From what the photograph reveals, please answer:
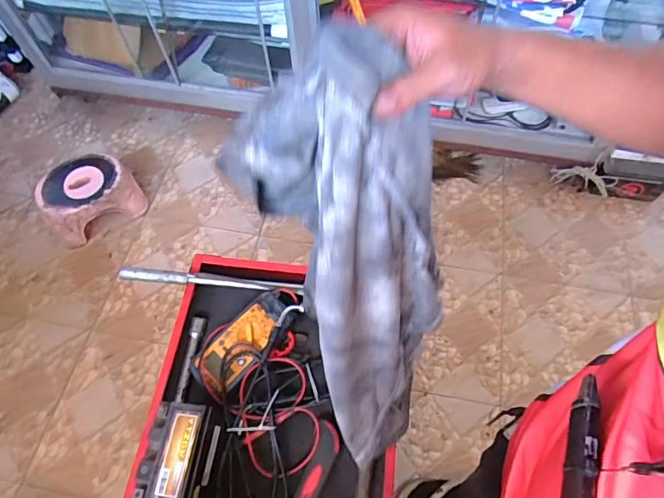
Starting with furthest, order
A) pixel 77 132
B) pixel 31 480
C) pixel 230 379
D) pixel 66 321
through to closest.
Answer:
pixel 77 132, pixel 66 321, pixel 31 480, pixel 230 379

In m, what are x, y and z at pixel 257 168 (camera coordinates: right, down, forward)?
(-0.054, -0.059, 0.340)

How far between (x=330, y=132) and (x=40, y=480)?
1.419 m

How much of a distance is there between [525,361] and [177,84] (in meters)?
1.475

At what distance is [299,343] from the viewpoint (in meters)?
0.720

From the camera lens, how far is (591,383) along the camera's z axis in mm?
341

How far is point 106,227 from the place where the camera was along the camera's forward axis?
5.315 ft

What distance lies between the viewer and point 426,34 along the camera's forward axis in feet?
1.038

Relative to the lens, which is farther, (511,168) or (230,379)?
(511,168)

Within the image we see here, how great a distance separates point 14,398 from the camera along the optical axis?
1.377 metres

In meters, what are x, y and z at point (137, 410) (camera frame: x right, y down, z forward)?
(-0.534, 0.444, 1.353)

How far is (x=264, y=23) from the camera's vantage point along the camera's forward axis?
143.3 centimetres

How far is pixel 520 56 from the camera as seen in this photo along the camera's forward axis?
34.5 centimetres

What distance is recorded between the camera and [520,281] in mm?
1505

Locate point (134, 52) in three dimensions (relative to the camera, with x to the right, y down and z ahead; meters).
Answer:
(-0.673, -0.676, 1.590)

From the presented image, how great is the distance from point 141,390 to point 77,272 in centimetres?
45.5

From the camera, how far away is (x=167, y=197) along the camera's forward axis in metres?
1.696

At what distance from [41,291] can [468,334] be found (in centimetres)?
133.4

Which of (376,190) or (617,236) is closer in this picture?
(376,190)

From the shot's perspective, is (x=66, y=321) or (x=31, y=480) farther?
(x=66, y=321)

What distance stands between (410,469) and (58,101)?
6.099 ft

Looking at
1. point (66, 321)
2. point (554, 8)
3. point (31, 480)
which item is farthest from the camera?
point (66, 321)

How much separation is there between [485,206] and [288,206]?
1.387 meters
